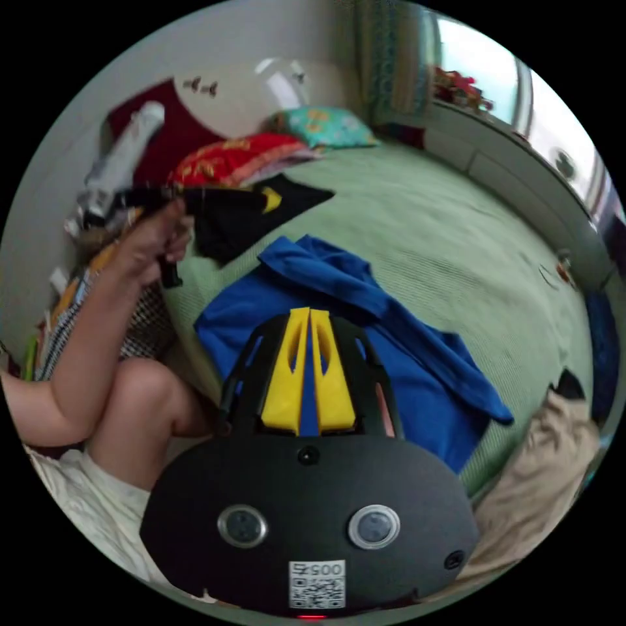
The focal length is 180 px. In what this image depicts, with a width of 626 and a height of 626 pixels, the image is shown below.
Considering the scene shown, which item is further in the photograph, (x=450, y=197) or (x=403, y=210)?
(x=450, y=197)

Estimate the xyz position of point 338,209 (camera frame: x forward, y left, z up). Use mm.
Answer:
(462, -61, 298)

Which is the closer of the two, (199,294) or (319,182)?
(199,294)

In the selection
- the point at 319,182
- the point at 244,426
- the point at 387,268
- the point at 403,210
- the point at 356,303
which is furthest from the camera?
the point at 319,182

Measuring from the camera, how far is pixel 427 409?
0.237 metres

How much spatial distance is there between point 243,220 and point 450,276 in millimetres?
545

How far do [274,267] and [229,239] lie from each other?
0.644 ft

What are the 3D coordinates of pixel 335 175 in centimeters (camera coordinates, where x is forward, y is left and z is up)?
(60.9, -7.8, 56.8)

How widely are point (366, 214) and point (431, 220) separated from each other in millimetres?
213

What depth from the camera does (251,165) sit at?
1.972 feet

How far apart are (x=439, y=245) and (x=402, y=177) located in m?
0.493

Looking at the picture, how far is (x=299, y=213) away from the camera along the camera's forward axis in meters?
0.454

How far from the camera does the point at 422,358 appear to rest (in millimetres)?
272

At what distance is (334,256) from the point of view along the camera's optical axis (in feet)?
1.188

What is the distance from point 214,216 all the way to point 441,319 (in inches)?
25.93

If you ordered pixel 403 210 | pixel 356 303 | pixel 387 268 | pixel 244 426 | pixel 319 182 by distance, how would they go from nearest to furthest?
pixel 244 426 < pixel 356 303 < pixel 387 268 < pixel 403 210 < pixel 319 182

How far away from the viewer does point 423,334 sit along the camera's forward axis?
27.3cm

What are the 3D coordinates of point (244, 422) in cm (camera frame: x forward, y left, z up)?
(5.7, 2.6, -3.9)

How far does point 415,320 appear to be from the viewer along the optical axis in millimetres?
278

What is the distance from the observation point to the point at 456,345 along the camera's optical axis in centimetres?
27.4

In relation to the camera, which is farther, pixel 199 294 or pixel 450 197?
pixel 450 197

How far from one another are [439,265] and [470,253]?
0.501ft

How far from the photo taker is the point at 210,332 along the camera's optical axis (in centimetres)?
31.9
